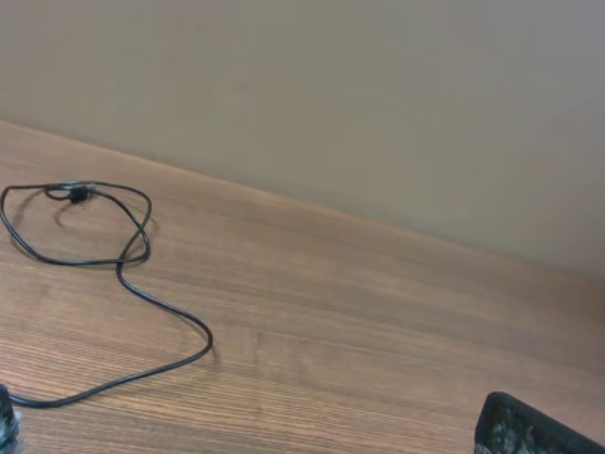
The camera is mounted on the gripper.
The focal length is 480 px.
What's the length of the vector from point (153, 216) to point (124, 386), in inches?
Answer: 8.8 in
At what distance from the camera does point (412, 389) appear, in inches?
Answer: 15.6 in
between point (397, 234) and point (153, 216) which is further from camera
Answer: point (397, 234)
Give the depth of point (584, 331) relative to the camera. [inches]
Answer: 24.0 in
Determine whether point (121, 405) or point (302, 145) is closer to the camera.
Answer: point (121, 405)
